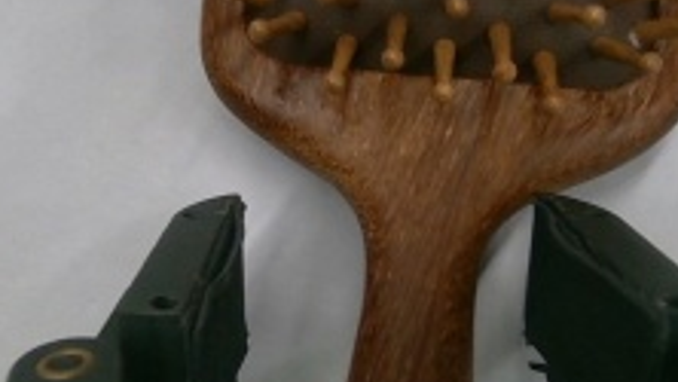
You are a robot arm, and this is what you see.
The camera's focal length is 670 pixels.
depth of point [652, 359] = 7 centimeters
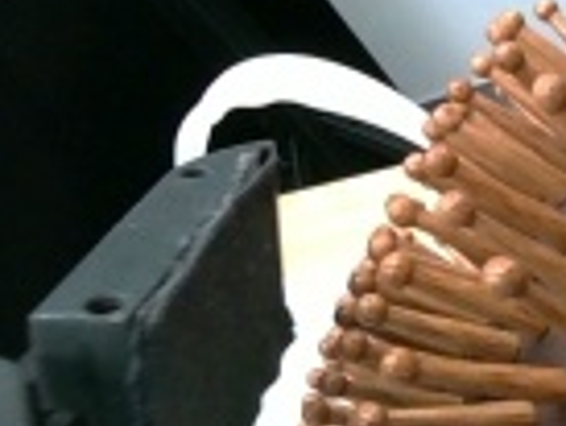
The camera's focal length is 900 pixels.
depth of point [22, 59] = 146 centimeters
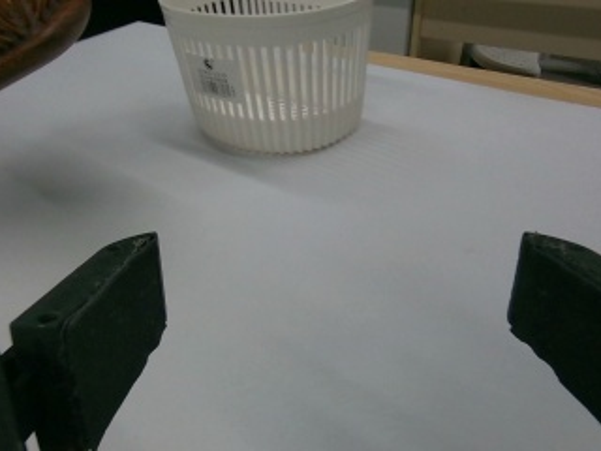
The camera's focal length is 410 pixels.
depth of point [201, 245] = 24 centimeters
